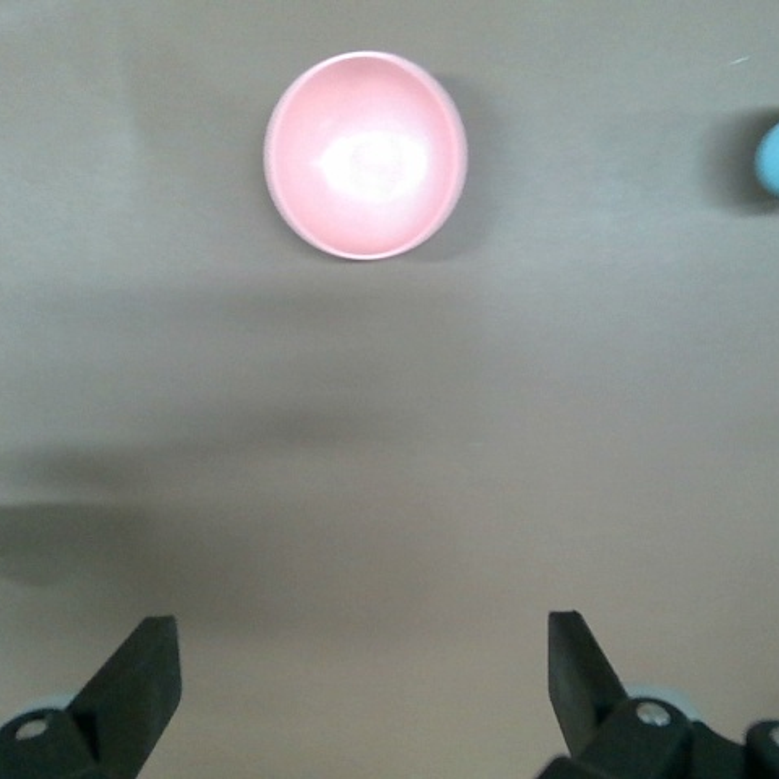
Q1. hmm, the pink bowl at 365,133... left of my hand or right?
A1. Left, as far as I can tell.

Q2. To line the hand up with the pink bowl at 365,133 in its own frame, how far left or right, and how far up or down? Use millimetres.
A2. It's 17 mm to the left and 214 mm up in the gripper's frame.

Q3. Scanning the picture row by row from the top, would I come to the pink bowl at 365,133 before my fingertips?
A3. Yes.

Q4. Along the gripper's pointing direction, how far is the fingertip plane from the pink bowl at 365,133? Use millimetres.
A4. Estimated 323 mm.

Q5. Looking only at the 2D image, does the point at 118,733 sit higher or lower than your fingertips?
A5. In the 2D image, the point at 118,733 appears lower than the fingertips.

